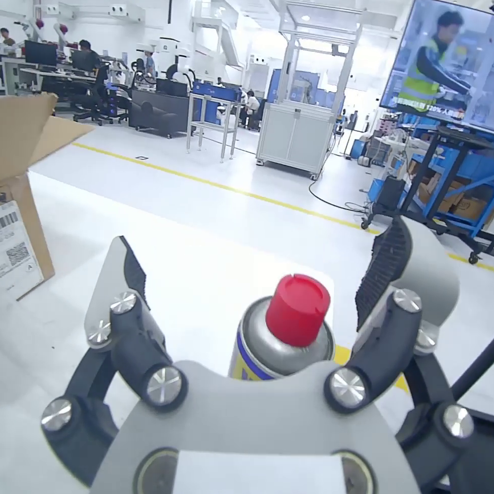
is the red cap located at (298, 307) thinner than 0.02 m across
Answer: No.
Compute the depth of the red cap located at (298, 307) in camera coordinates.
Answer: Approx. 0.136 m.
